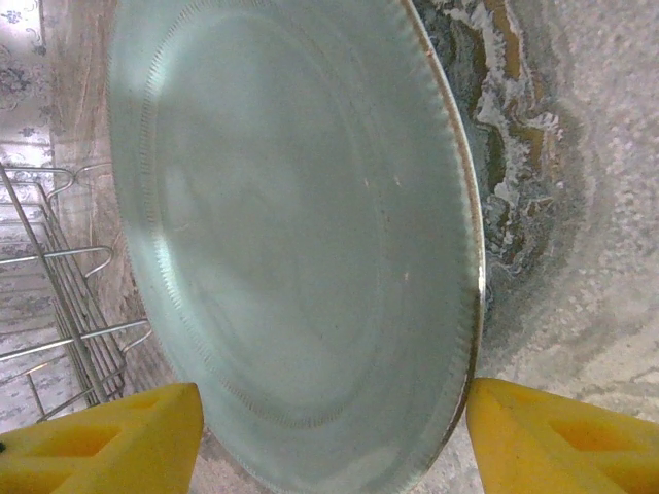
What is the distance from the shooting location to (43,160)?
17.88 inches

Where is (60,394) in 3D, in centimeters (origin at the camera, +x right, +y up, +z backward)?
(-53.1, -28.9, -78.1)

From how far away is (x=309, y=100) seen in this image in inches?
5.19

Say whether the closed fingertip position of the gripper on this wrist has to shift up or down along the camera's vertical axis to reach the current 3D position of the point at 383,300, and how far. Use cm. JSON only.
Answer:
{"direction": "up", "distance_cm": 1.9}

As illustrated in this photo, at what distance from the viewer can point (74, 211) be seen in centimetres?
41.3

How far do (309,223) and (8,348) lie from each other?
2.304 ft

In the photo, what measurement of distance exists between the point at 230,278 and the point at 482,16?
151 mm

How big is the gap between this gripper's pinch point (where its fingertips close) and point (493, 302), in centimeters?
4.7

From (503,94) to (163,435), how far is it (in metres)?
0.100

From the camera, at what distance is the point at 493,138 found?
0.093m

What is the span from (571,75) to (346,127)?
6.1 centimetres

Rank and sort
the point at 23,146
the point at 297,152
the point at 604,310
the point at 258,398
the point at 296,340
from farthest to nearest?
the point at 23,146, the point at 258,398, the point at 296,340, the point at 297,152, the point at 604,310

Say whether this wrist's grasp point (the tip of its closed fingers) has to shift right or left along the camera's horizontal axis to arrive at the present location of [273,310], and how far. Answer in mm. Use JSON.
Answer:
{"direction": "left", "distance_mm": 26}

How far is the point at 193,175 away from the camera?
198 mm

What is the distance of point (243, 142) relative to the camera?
164mm

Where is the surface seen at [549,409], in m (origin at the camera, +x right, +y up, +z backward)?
(0.041, -0.030, -0.074)

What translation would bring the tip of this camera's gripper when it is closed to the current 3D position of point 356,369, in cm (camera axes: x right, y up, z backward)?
(0.8, -0.8, -4.9)

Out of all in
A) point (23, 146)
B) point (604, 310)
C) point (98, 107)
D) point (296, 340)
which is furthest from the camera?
point (23, 146)

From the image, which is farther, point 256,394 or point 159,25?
point 256,394

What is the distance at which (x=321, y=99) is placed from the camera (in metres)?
0.126

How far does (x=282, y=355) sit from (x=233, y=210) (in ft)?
0.223

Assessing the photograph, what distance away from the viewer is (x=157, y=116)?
0.198 metres

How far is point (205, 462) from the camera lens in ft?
0.967

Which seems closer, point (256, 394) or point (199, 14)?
point (199, 14)

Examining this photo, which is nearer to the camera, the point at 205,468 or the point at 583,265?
the point at 583,265

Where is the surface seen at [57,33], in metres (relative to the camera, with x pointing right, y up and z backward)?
(-0.219, 0.171, -0.319)

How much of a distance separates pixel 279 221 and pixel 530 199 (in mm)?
94
